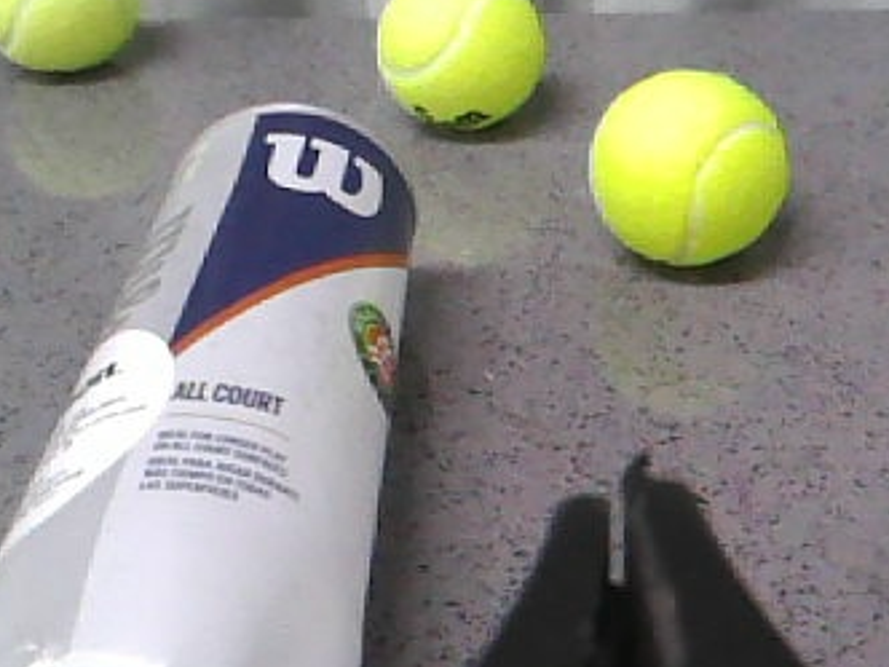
The sideways correction needed to align the end effector with the ball at (x=692, y=151) is 2 cm right.
The gripper's remaining advance to be level with the ball at (x=692, y=151) is 30 cm.
